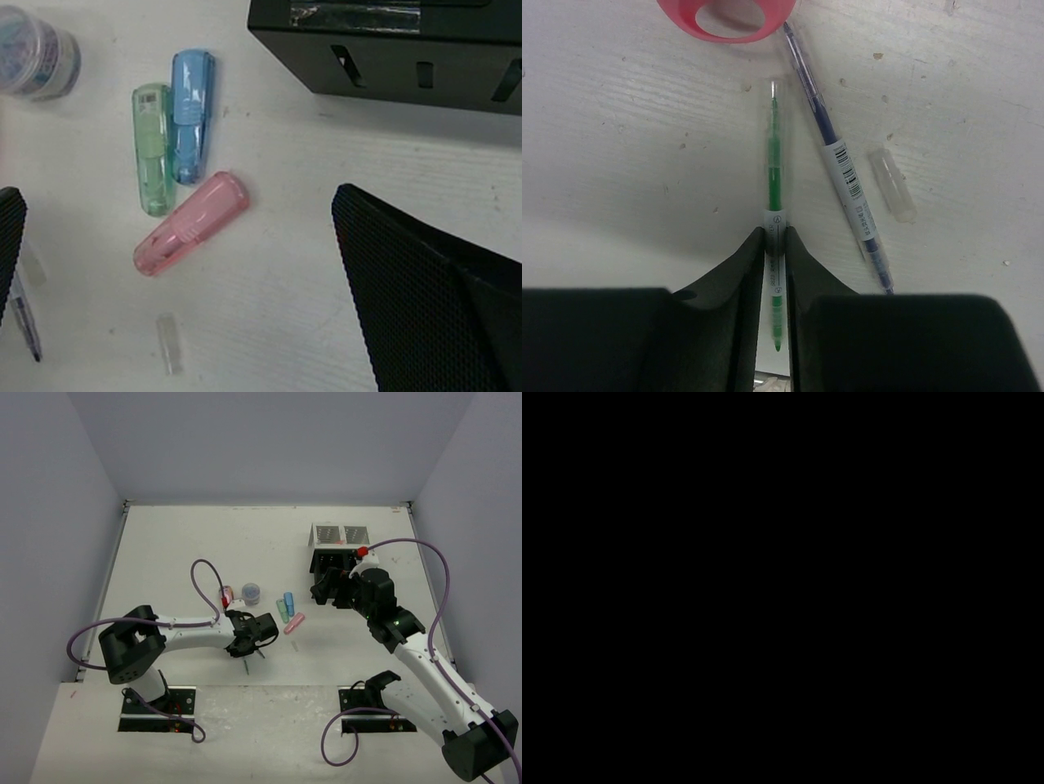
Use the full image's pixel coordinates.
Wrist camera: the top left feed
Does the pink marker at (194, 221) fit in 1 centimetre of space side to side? No.
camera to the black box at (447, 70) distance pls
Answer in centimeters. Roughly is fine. 21
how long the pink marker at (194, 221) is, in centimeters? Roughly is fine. 9
